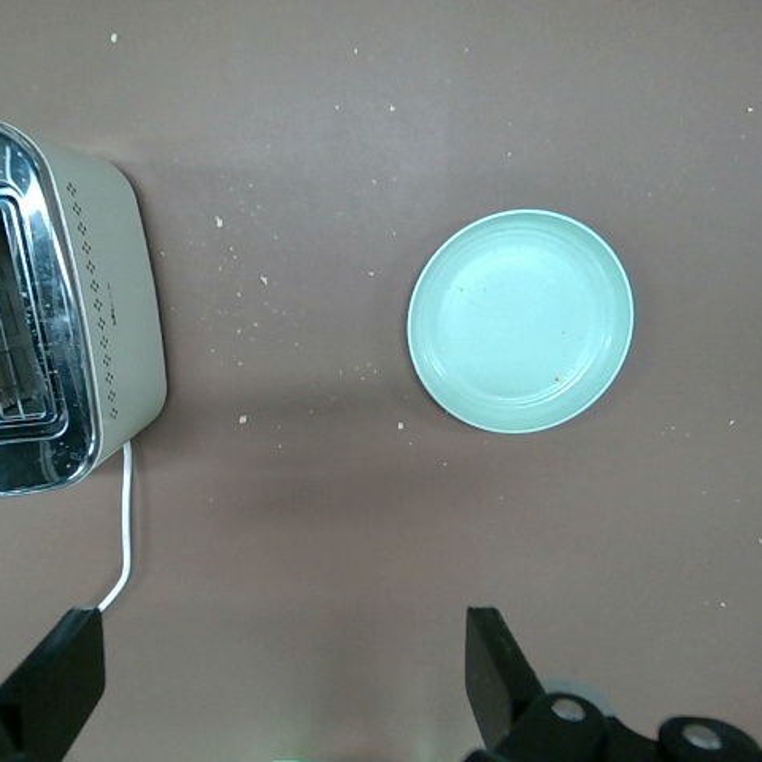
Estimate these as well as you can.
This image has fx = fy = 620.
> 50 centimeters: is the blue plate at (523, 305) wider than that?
Nope.
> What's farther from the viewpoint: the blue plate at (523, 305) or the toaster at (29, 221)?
blue plate
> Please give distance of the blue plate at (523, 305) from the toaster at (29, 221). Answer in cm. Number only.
40.3
